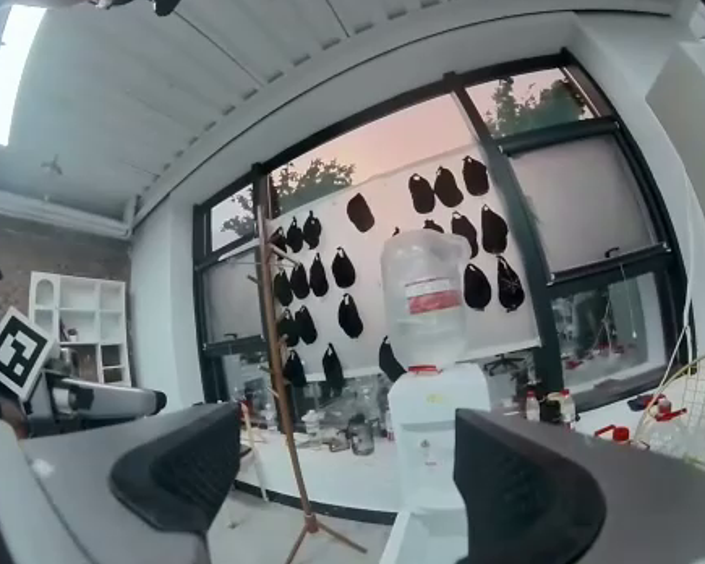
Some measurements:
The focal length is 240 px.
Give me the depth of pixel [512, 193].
1.184 m.
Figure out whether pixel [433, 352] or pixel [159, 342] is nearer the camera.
Pixel [433, 352].
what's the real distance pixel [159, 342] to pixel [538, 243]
3.078 m.
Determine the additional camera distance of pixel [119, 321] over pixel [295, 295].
0.318 m.
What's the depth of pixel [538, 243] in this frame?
1.120 m.
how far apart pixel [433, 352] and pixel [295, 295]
1.209 m.
